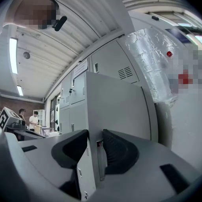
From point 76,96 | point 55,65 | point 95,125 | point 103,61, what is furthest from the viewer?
point 55,65

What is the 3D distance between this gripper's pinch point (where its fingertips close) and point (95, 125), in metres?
0.01

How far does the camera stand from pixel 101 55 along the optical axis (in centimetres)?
41.2

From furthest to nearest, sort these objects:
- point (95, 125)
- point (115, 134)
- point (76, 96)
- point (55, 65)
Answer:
point (55, 65) → point (76, 96) → point (95, 125) → point (115, 134)

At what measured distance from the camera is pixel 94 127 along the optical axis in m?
0.10

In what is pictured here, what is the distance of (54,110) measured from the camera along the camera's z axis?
2639 millimetres

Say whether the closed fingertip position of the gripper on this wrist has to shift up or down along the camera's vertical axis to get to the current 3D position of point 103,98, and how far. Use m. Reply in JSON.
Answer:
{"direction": "up", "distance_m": 0.057}

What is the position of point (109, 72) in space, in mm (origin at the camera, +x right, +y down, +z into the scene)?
(58, -181, 351)

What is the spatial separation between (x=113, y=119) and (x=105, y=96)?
0.05 metres

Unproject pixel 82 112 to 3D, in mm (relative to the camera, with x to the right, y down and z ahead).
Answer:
(-129, 82, 415)

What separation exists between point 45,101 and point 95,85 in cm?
484.5

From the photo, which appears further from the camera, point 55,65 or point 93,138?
point 55,65

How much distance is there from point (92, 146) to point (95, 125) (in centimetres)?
4.3

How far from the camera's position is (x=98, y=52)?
439 mm

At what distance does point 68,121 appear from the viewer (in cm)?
49.9

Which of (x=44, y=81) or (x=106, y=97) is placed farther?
(x=44, y=81)

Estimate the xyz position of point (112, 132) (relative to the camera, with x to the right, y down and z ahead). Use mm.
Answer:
(19, 51, 91)

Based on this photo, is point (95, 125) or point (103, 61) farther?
point (103, 61)

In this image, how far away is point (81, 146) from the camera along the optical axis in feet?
0.26

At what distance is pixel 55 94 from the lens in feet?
8.42

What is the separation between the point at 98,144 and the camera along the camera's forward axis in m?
0.10

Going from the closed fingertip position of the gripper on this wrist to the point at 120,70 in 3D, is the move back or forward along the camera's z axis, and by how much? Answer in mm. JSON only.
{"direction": "forward", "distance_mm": 210}

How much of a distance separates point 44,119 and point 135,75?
4.46 meters

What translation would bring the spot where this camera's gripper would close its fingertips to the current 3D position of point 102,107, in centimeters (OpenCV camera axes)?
(2.0, -4.1, 1.0)

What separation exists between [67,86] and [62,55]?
4.520 ft

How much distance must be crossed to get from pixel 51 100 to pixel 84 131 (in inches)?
173.54

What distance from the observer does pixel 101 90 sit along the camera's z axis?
122 millimetres
